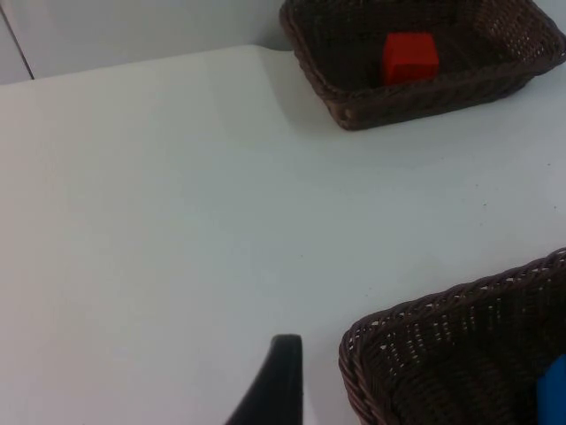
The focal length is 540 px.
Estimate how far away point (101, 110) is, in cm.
62.9
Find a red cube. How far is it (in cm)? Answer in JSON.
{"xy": [409, 52], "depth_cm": 58.3}
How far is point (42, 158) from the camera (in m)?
0.583
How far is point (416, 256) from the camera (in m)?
0.510
